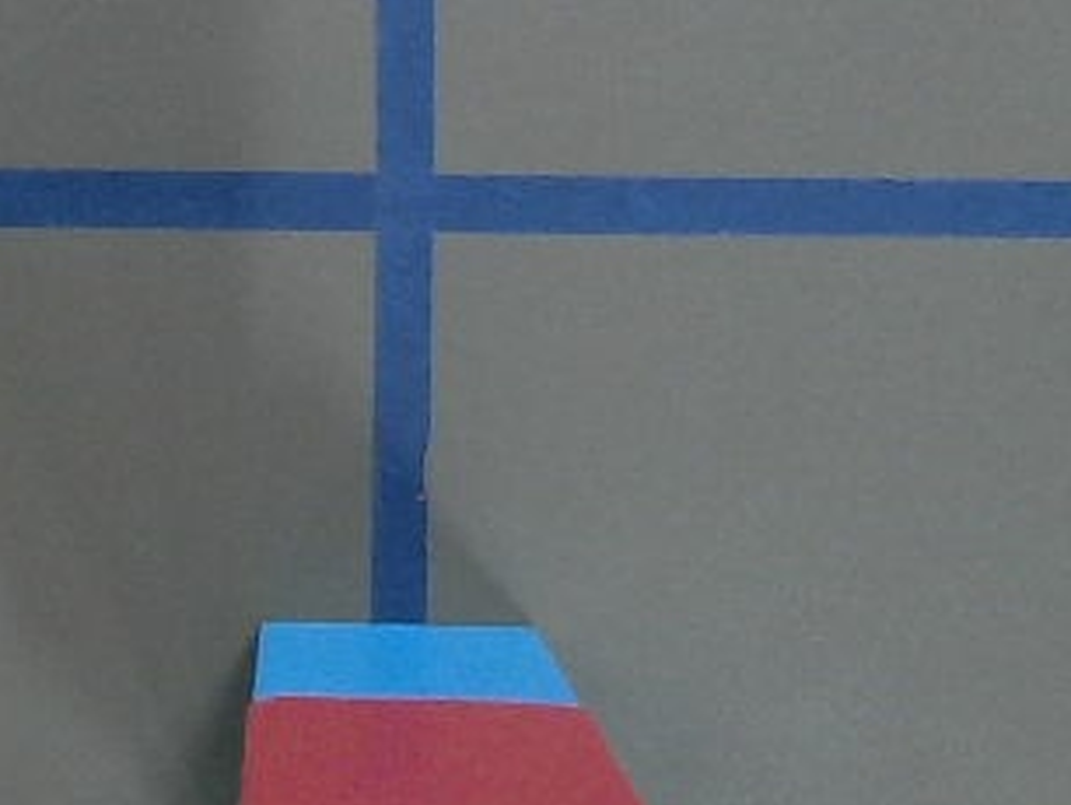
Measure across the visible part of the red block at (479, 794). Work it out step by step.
Actual size ~ 5.0 cm
Endpoints: (243, 794), (635, 794)
Apparent size = 635 - 243 = 392 px
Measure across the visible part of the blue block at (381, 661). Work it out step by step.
Actual size ~ 4.8 cm
Endpoints: (260, 659), (558, 666)
Apparent size = sqrt((558 - 260)**2 + (666 - 659)**2) = 298 px
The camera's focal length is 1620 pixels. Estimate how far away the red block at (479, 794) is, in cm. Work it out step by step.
Depth = focal length * actual size / apparent size = 1620 * 5.0 / 392 = 20.7 cm
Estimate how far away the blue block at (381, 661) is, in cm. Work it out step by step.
Depth = focal length * actual size / apparent size = 1620 * 4.8 / 298 = 26.1 cm
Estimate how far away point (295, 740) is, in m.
0.22
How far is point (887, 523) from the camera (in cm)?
28.6
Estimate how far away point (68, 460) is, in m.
0.28
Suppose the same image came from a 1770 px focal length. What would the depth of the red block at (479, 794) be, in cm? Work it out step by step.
Depth = focal length * actual size / apparent size = 1770 * 5.0 / 392 = 22.6 cm
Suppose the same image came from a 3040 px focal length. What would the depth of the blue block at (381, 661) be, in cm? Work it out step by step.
Depth = focal length * actual size / apparent size = 3040 * 4.8 / 298 = 49.0 cm
